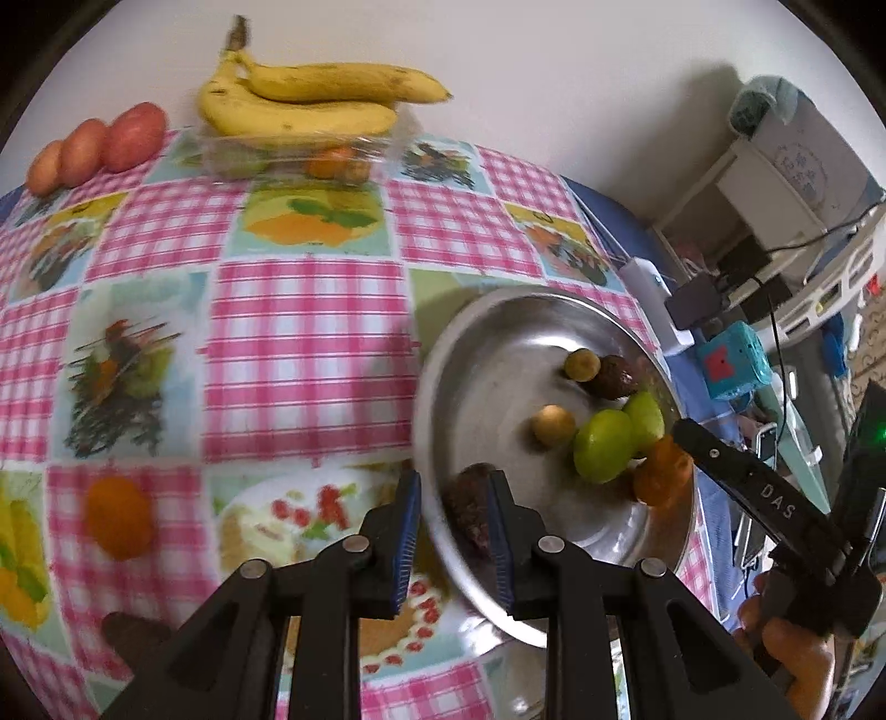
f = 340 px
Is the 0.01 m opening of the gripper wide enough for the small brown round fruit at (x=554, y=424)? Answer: nope
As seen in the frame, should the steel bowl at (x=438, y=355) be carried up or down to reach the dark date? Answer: down
